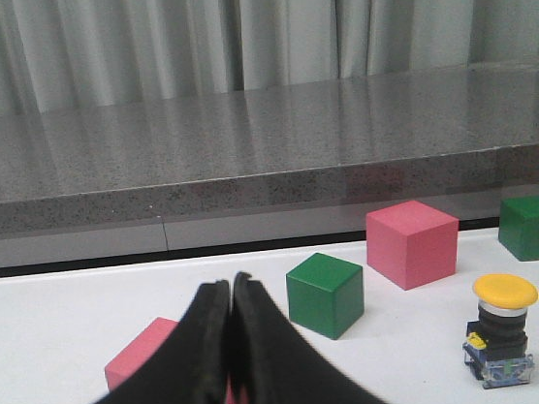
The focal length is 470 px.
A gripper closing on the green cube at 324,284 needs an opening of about 74 mm.
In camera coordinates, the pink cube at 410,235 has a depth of 442 mm.
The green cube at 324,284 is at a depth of 400 mm.
